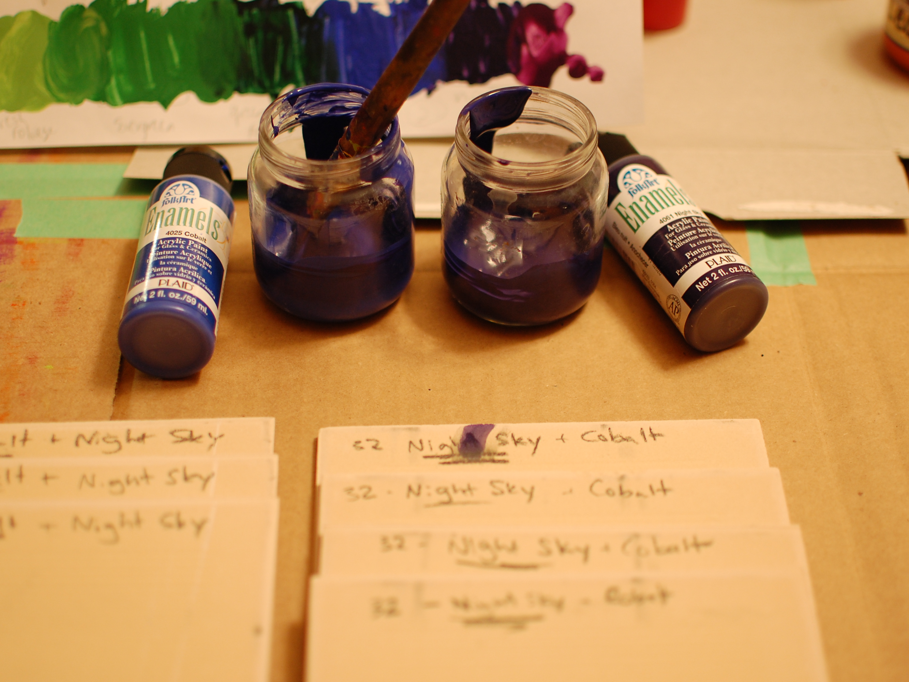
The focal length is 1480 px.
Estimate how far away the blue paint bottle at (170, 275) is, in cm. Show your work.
Edges: (198, 146), (160, 376)
Physical span ≈ 8.9 cm
Span in the image = √((198 − 160)² + (376 − 146)²) = 233 px
Depth = focal length × physical span ÷ span in the image = 1480 × 8.9 ÷ 233 = 56.5 cm
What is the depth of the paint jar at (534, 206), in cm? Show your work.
Edges: (524, 86), (524, 326)
Physical span ≈ 9.0 cm
Span in the image = 326 − 86 = 240 px
Depth = focal length × physical span ÷ span in the image = 1480 × 9.0 ÷ 240 = 55.5 cm
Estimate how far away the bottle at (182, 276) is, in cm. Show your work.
Edges: (206, 146), (160, 377)
Physical span ≈ 9.0 cm
Span in the image = √((206 − 160)² + (377 − 146)²) = 236 px
Depth = focal length × physical span ÷ span in the image = 1480 × 9.0 ÷ 236 = 56.4 cm
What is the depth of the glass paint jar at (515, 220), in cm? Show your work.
Edges: (524, 86), (524, 324)
Physical span ≈ 8.9 cm
Span in the image = 324 − 86 = 238 px
Depth = focal length × physical span ÷ span in the image = 1480 × 8.9 ÷ 238 = 55.3 cm
